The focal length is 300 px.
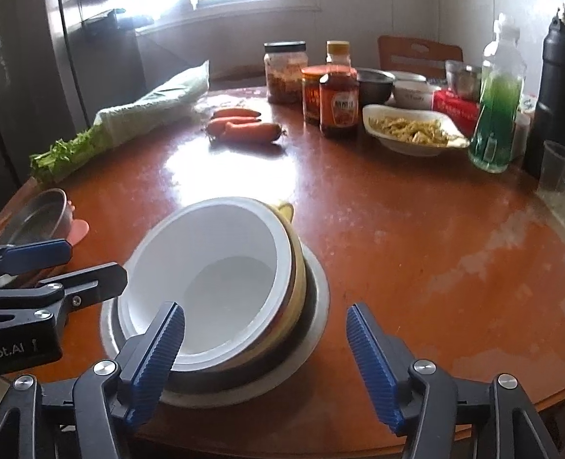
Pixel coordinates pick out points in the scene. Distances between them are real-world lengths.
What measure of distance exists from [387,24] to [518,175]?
48.87 inches

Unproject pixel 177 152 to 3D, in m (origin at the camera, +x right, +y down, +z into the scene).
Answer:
(-0.169, -0.124, 0.452)

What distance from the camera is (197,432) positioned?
0.145 m

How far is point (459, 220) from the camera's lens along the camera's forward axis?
284 millimetres

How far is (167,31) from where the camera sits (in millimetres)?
1176

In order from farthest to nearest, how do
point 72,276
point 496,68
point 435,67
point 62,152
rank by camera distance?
point 435,67 → point 62,152 → point 496,68 → point 72,276

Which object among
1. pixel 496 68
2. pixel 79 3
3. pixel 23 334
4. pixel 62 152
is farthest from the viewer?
pixel 79 3

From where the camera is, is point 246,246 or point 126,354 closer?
point 126,354

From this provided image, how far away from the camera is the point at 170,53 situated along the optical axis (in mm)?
1247

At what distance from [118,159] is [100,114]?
91mm

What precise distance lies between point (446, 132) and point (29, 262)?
54.3 cm

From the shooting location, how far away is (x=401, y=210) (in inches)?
11.94

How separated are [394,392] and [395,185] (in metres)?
0.306

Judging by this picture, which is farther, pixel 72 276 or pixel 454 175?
pixel 454 175

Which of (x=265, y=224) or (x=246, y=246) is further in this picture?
(x=246, y=246)

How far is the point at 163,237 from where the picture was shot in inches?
7.27

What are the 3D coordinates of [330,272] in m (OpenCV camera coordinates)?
(0.040, 0.035, 0.243)

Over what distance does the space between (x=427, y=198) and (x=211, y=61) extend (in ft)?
4.470

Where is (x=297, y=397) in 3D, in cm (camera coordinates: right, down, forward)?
(1.0, 10.3, 16.3)

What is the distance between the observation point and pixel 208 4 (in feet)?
3.784

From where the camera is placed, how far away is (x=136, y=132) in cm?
50.4

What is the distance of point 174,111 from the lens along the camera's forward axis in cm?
55.8

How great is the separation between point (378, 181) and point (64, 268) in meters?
0.372
